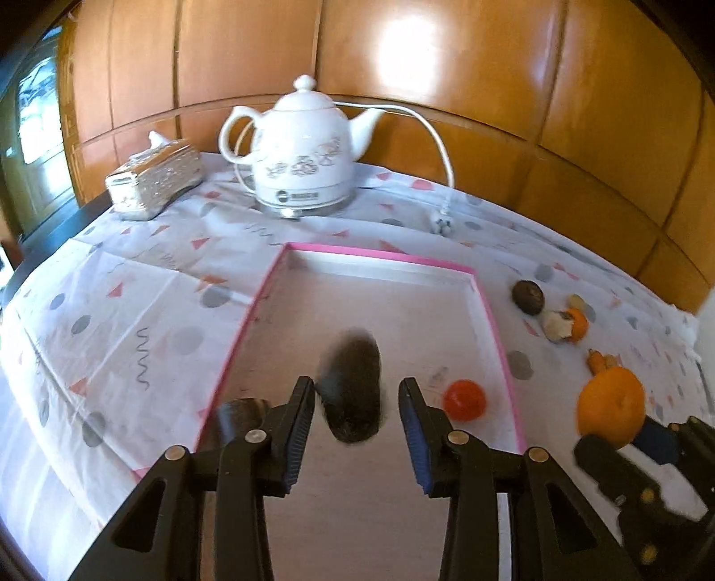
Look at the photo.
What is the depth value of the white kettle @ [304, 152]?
The distance from the camera to the white kettle @ [304, 152] is 28.8 centimetres.
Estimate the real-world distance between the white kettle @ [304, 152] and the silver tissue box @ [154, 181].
The vector from the white kettle @ [304, 152] to the silver tissue box @ [154, 181] has a length of 26.9 centimetres.
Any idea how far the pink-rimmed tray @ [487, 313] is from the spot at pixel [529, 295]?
The straight-line distance between the pink-rimmed tray @ [487, 313] and the spot at pixel [529, 295] is 8.5 centimetres.
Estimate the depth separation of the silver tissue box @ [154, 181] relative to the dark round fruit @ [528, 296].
Along the optical axis, the silver tissue box @ [154, 181] lies beyond the dark round fruit @ [528, 296] by 6.7 centimetres.
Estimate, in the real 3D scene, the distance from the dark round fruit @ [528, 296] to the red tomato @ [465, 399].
Taking depth into account, the dark round fruit @ [528, 296] and the red tomato @ [465, 399] are 16.8 centimetres apart.
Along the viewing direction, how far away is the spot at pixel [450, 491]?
The picture puts the spot at pixel [450, 491] at a depth of 6.2 centimetres.
